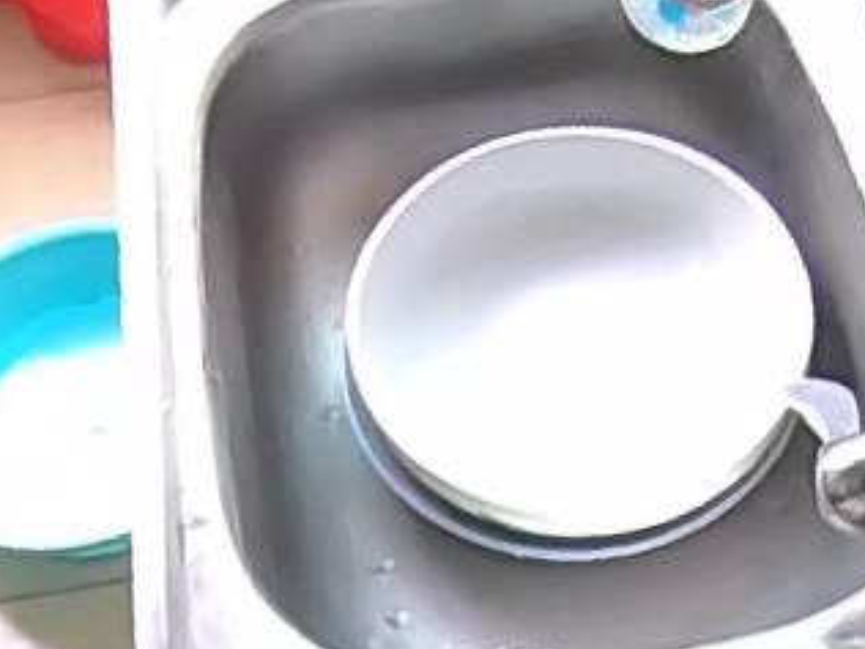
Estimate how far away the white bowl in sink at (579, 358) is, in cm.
68.5
